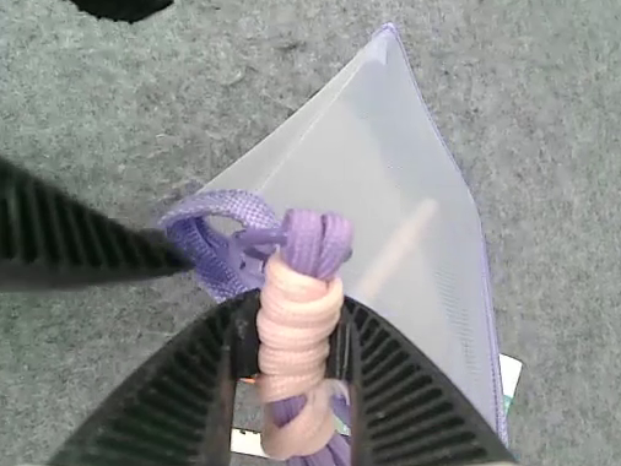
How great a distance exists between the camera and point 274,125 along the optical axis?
0.31 metres

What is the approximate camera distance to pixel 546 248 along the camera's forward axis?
0.35 metres

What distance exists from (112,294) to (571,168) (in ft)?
0.96

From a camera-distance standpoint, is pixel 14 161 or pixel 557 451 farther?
pixel 557 451

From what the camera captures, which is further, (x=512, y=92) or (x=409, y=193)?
(x=512, y=92)

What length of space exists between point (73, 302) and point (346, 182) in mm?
150

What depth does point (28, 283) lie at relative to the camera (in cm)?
9.9

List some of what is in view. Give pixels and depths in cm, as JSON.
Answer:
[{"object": "pouch", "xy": [398, 169], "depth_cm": 31.6}]

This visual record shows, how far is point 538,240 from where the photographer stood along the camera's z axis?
348 millimetres

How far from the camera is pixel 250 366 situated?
4.58 inches

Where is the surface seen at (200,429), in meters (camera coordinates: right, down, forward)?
(-0.017, 0.031, 0.089)

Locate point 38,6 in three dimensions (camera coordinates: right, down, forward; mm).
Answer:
(-134, -112, 278)

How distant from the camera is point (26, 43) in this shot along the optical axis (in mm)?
275

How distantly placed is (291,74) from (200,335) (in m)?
0.23

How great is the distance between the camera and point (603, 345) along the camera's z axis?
1.161 ft

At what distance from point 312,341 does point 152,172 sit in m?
0.20

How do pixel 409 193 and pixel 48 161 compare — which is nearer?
pixel 48 161

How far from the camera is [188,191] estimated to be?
0.29m
